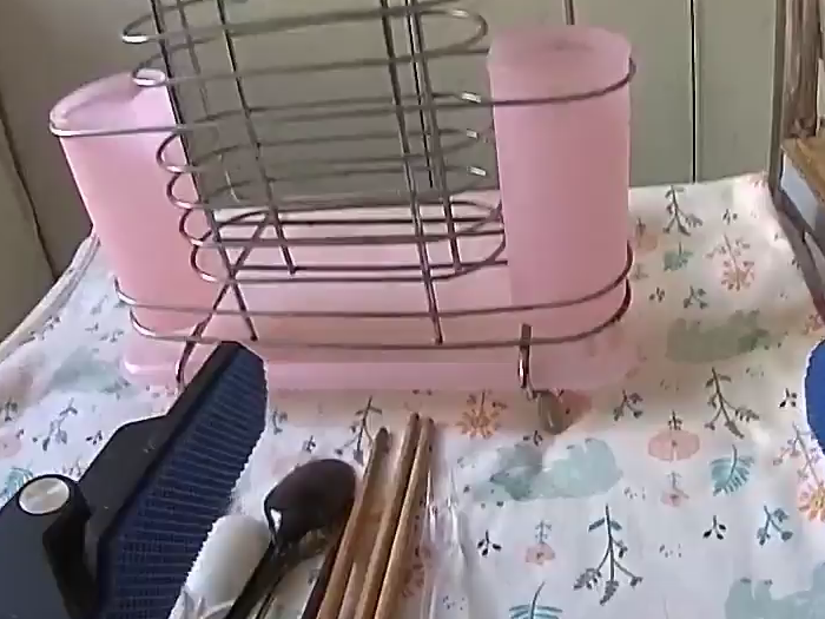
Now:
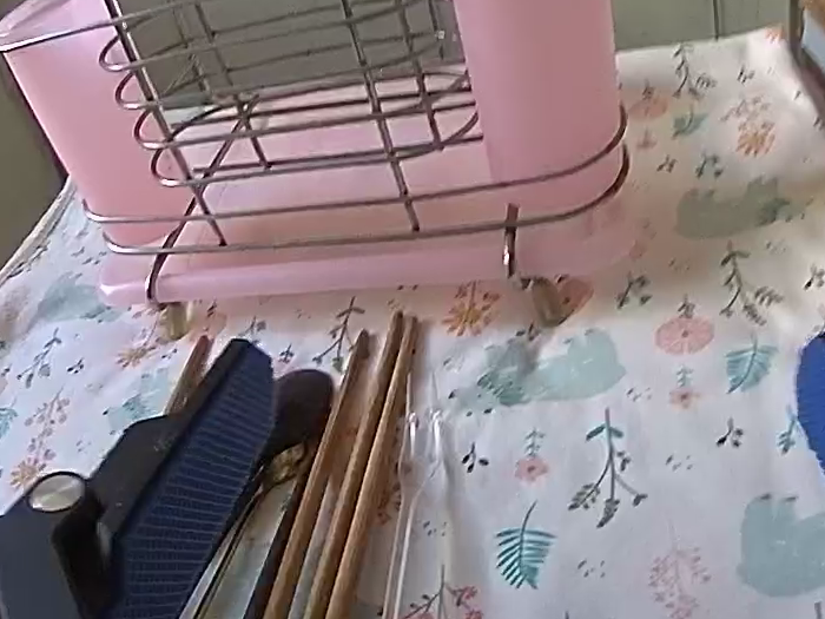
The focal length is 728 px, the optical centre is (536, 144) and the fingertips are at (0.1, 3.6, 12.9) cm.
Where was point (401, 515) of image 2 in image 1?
[425, 591]
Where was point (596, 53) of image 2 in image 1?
[615, 202]
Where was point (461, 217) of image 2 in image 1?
[481, 333]
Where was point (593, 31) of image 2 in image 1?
[614, 183]
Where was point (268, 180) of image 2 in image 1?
[300, 286]
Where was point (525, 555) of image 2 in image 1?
out of view
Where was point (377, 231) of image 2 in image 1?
[401, 340]
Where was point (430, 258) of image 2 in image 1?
[448, 367]
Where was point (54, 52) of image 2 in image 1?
[113, 145]
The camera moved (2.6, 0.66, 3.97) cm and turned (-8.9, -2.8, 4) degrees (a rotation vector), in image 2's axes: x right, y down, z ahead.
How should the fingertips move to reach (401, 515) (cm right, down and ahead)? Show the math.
Same point in image 1: (425, 591)
Lens distortion: large, but it has little effect on this depth
Without the rotation = (425, 591) rotated by (8.9, 2.8, -4) degrees = (493, 451)
Parallax in x = 493 - 401 = 92 px
Pixels from centre = 493 - 536 = -43 px
Depth = (focal length * move right - pixels from centre * move ahead) / parallax = (728 * 2.6 - (-43) * 3.97) / 92 = (1892.8 - (-170.71)) / 92 = 2063.51 / 92 = 22.4 cm
Right of the camera ≈ -4.6 cm
Down from the camera ≈ 12.7 cm
Offset = (right, down, depth) - fingertips = (-4.6, 12.7, 22.4) - (0.1, 3.6, 12.9) = (-4.7, 9.1, 9.5) cm
Would the fingertips close on that exact spot? no
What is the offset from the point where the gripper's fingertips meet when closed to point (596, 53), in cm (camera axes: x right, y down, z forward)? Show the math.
Same point in image 1: (615, 202)
Lens distortion: small
Without the rotation = (615, 202) rotated by (8.9, 2.8, -4) degrees = (651, 82)
Parallax in x = 651 - 596 = 55 px
Pixels from centre = 651 - 536 = 115 px
Depth = (focal length * move right - pixels from centre * move ahead) / parallax = (728 * 2.6 - 115 * 3.97) / 55 = (1892.8 - 456.55) / 55 = 1436.25 / 55 = 26.1 cm
Right of the camera = (x - centre x) * depth / focal length = (596 - 536) * 26.1 / 728 = 2.2 cm
Down from the camera = (y - centre y) * depth / focal length = (53 - 144) * 26.1 / 728 = -3.3 cm
Offset = (right, down, depth) - fingertips = (2.2, -3.3, 26.1) - (0.1, 3.6, 12.9) = (2.1, -6.9, 13.2) cm
Would the fingertips close on that exact spot? no
